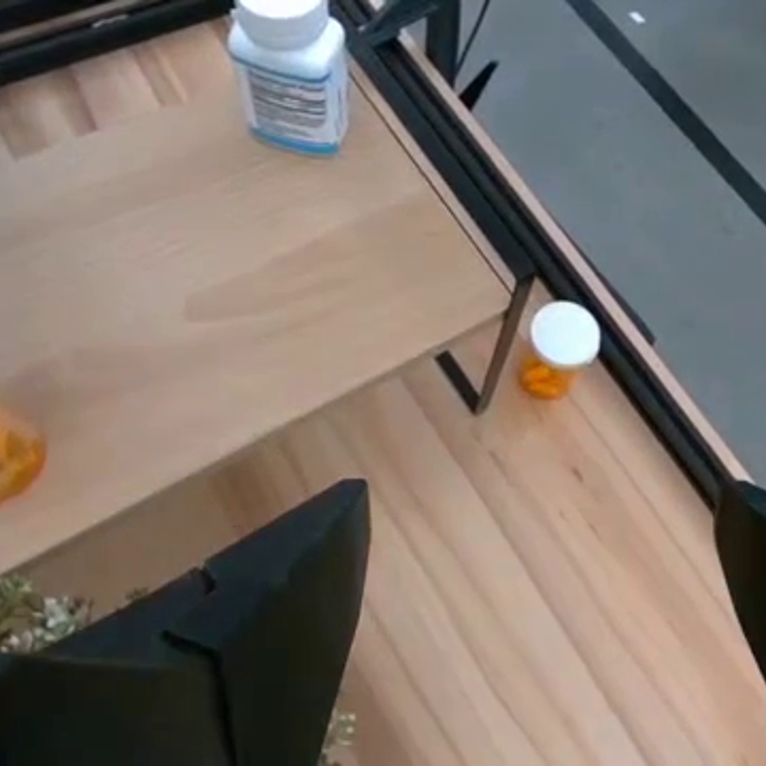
Prompt: Moving forward 10 centimetres along where it's aimed, does the hand stay short of the white bottle near (286, 43)?
Response: yes

Prompt: In this wrist-cam shot, should you move up or down to point straight at the white bottle near (286, 43)?
Response: up

